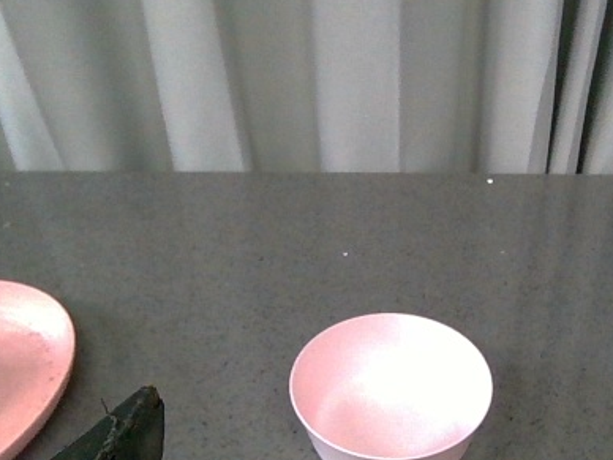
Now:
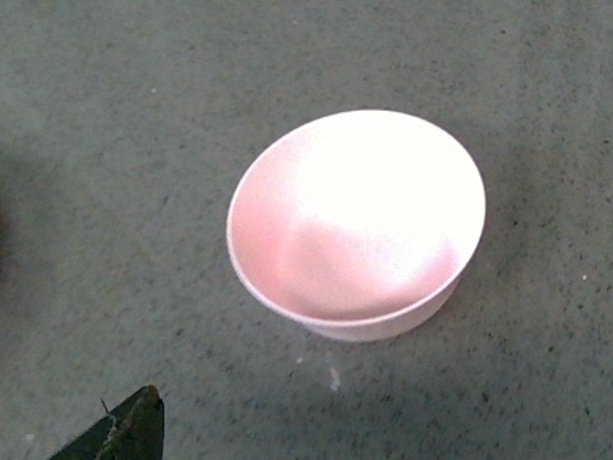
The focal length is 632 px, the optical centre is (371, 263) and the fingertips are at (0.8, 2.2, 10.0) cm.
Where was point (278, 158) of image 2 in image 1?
[335, 336]
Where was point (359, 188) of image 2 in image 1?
[391, 374]
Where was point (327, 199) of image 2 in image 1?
[365, 377]
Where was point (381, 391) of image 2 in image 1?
out of view
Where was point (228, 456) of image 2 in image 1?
out of view
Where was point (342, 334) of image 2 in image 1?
out of view
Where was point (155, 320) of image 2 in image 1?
[204, 454]
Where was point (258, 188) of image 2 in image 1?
[317, 354]
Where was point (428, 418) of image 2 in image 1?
out of view
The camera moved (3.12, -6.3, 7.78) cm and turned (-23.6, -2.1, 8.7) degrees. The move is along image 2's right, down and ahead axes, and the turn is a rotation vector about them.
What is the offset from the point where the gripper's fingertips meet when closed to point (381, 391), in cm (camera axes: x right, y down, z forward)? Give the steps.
Same point in image 1: out of view, so can't triangulate
Depth: about 28.6 cm
Right of the camera = (x - centre x) * depth / focal length = (381 - 371) * 28.6 / 632 = 0.5 cm
Down from the camera = (y - centre y) * depth / focal length = (391 - 263) * 28.6 / 632 = 5.8 cm
From the fingertips = (right, down, depth) - fingertips = (0.5, 5.8, 28.6) - (0.8, 2.2, 10.0) = (-0.3, 3.6, 18.6) cm
Between the fingers? no
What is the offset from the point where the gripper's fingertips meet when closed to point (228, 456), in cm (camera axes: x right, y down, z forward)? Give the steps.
Same point in image 1: out of view, so can't triangulate
Depth: about 27.9 cm
Right of the camera = (x - centre x) * depth / focal length = (228 - 371) * 27.9 / 632 = -6.3 cm
Down from the camera = (y - centre y) * depth / focal length = (456 - 263) * 27.9 / 632 = 8.5 cm
From the fingertips = (right, down, depth) - fingertips = (-6.3, 8.5, 27.9) - (0.8, 2.2, 10.0) = (-7.1, 6.3, 17.9) cm
Between the fingers? no
